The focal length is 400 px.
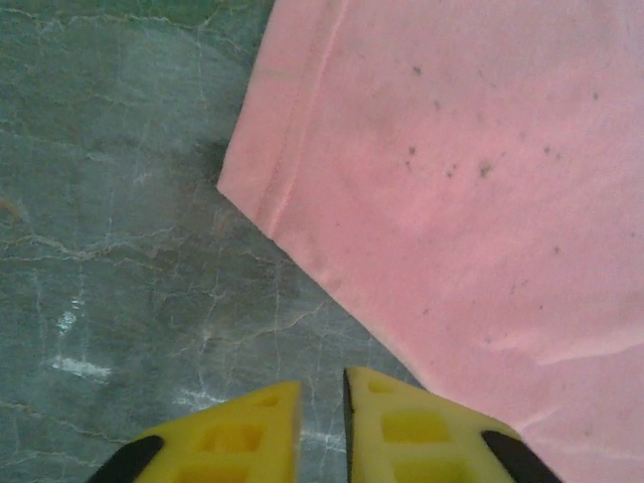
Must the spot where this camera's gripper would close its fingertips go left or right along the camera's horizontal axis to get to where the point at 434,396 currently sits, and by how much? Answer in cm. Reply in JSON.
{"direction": "right", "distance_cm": 2.2}

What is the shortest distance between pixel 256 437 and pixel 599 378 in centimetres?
19.8

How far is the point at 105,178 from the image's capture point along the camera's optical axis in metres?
0.13

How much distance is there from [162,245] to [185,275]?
0.51 inches

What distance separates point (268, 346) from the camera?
0.15 m

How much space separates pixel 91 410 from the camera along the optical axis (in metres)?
0.14

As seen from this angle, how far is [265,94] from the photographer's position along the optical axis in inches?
5.28

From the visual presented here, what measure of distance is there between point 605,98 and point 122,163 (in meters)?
0.19

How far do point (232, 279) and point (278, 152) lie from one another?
0.05m

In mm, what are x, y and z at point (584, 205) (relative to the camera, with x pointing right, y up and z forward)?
(119, 16, 175)

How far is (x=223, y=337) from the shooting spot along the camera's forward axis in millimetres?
145

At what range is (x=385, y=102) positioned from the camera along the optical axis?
14.5 centimetres

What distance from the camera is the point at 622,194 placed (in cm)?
17.9

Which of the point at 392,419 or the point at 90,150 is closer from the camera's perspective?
the point at 392,419

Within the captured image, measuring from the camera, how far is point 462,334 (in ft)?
0.56

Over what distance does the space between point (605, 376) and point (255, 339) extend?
175 mm

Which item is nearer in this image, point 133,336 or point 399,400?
point 399,400

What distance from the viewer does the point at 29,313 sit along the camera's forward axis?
0.13 metres

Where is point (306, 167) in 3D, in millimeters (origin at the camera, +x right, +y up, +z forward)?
(-4, 27, 142)

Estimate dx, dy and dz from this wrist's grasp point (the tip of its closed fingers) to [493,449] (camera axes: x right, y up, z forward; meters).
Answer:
(0.025, 0.004, -0.035)

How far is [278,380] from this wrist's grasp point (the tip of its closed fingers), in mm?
65

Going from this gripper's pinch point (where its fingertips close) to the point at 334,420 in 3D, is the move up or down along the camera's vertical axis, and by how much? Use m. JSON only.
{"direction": "down", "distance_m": 0.038}

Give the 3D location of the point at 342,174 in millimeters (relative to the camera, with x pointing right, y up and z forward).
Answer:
(9, 25, 145)

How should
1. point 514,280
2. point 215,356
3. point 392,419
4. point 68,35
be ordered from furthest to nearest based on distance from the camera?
1. point 514,280
2. point 215,356
3. point 68,35
4. point 392,419

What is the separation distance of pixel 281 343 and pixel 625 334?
0.17 m

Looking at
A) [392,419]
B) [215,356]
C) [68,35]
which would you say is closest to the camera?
[392,419]
